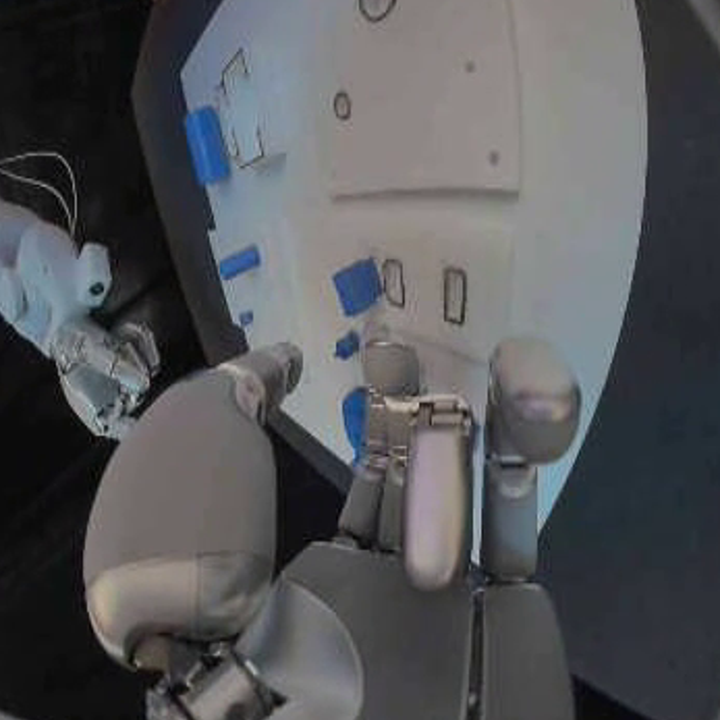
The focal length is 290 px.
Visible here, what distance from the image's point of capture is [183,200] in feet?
1.200

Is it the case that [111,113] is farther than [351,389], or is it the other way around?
[111,113]

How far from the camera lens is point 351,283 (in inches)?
5.91

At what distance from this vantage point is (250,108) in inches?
6.26

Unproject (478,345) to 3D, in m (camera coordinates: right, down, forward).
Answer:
(0.060, -0.006, 0.138)

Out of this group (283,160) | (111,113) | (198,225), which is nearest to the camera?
(283,160)

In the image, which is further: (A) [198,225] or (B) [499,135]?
(A) [198,225]

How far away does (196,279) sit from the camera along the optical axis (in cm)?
47.2

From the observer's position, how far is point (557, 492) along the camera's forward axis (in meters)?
0.138

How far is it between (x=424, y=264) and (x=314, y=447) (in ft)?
0.931

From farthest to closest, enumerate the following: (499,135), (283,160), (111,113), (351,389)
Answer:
(111,113) > (351,389) > (283,160) > (499,135)

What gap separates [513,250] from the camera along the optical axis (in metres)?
0.113

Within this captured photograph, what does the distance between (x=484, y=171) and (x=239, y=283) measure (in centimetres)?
27.7

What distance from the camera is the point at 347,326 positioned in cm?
21.3

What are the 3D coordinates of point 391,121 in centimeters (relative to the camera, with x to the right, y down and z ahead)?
(1.7, -9.1, 11.9)

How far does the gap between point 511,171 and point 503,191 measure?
0.037 feet

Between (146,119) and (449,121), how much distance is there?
57.3 cm

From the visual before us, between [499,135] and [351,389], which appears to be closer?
[499,135]

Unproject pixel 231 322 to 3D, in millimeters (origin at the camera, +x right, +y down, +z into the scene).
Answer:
(-201, -50, 415)

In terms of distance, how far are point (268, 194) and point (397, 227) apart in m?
0.126

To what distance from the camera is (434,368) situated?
171 millimetres

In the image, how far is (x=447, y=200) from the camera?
0.125 m

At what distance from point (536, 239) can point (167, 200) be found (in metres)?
0.583
